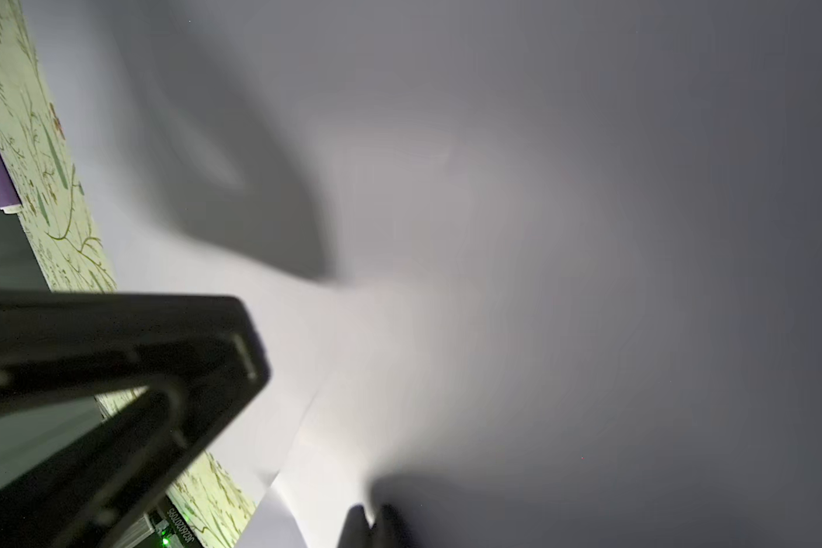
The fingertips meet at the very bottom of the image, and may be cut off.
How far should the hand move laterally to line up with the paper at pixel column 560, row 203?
right by 0.020 metres

